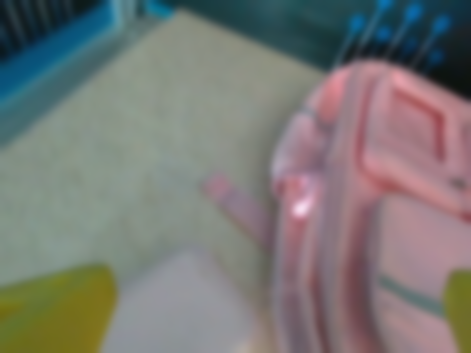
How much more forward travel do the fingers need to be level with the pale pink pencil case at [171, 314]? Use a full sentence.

Projected onto the approach axis, the distance from the fingertips to the pale pink pencil case at [171, 314] comes to 8.4 centimeters.

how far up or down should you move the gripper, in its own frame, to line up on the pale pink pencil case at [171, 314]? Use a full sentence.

From the hand camera's perspective, the pale pink pencil case at [171, 314] is offset from the gripper centerline by 11.9 centimeters down.

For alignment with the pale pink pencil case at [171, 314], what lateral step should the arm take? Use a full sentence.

Seen from the wrist camera, the pale pink pencil case at [171, 314] is offset from the fingertips by 7.2 centimeters to the left.

